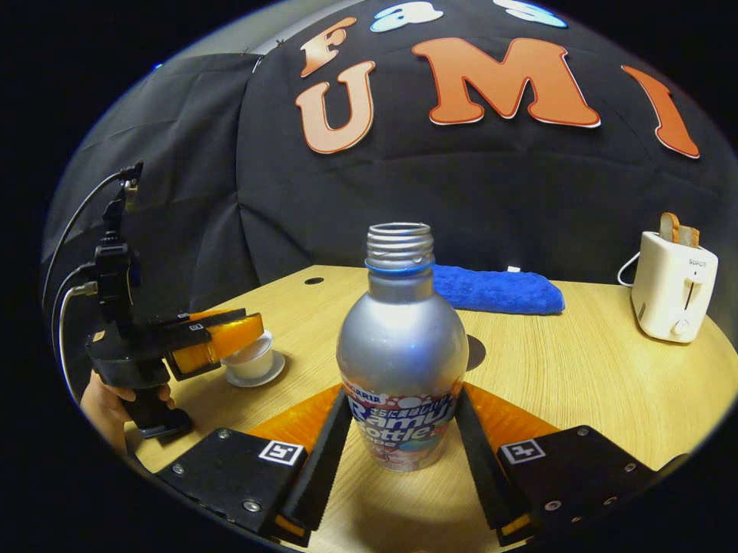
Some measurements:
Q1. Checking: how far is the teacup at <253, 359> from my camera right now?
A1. 25.5 centimetres

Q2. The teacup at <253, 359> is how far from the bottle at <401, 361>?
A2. 23.8 centimetres

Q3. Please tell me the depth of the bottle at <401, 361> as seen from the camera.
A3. 8.6 centimetres

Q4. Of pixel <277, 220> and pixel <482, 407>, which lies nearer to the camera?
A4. Pixel <482, 407>

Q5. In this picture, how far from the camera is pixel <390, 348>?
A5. 8.8 centimetres

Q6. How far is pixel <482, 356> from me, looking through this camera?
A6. 26.3 centimetres

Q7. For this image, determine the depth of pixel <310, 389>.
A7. 24.8 centimetres

